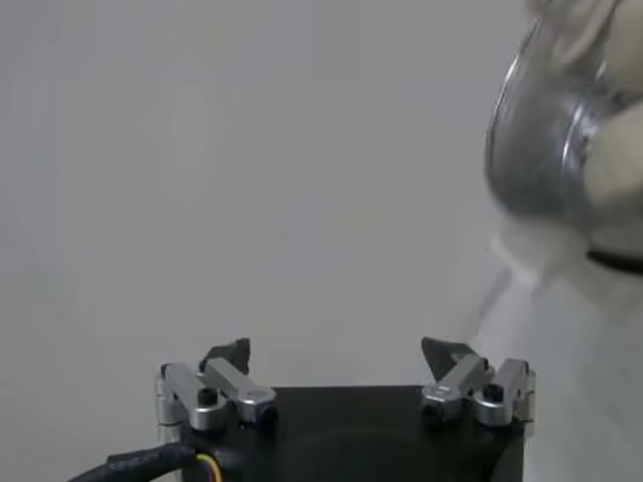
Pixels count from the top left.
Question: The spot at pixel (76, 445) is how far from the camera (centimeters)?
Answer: roughly 75.8 centimeters

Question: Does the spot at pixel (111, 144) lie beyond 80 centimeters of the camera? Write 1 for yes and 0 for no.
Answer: 0

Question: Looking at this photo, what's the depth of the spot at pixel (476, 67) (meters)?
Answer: roughly 0.555 meters

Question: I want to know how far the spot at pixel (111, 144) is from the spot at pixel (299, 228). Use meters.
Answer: roughly 0.292 meters

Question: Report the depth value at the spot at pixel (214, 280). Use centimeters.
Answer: roughly 65.7 centimeters

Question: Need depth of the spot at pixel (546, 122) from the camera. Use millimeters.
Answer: roughly 342 millimeters

